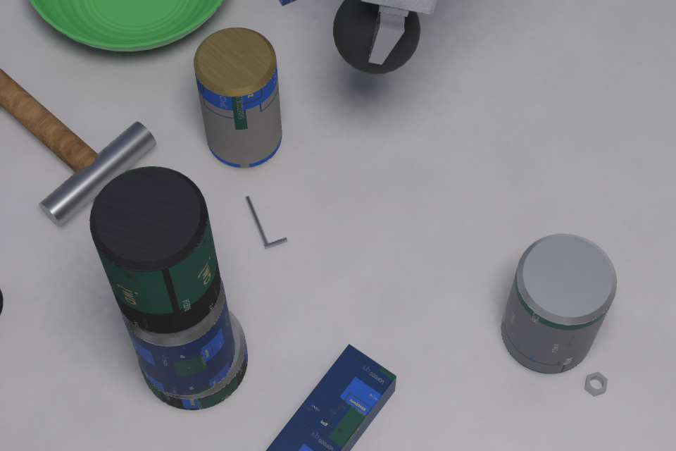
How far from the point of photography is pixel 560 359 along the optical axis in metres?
0.985

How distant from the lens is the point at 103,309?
104.4 centimetres

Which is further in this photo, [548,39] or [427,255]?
[548,39]

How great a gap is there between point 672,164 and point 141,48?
1.555 feet

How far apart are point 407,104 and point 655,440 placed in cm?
36.1

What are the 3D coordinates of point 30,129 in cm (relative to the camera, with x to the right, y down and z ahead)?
(-26.6, -8.3, 110.2)

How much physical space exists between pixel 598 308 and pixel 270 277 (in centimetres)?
27.9

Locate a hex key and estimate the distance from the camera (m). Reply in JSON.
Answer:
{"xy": [260, 227], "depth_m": 1.074}

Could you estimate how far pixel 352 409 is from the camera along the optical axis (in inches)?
38.08

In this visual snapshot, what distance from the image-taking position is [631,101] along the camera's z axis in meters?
1.136

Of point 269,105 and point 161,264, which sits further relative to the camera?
point 269,105

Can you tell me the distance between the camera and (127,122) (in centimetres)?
112.6

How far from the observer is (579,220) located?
42.57 inches

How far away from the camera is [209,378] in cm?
95.2

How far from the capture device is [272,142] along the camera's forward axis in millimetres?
1087

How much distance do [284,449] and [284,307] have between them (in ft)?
0.447

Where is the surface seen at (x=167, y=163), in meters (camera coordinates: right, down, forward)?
(-0.148, -0.054, 1.107)

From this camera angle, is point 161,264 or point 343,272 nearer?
point 161,264
